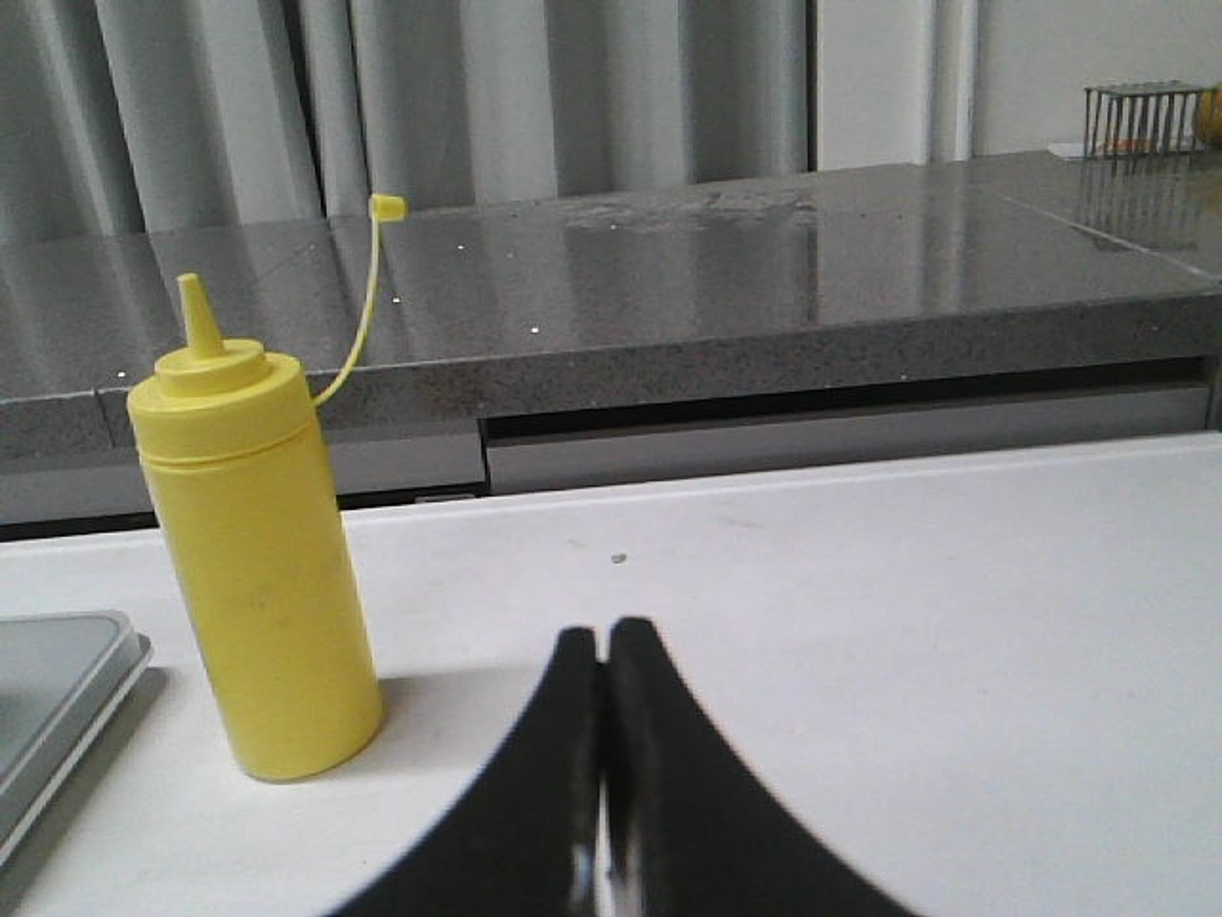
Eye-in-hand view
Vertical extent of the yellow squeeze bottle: 176 millimetres
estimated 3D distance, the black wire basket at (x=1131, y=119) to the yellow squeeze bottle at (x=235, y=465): 1040 millimetres
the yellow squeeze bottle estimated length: 204 millimetres
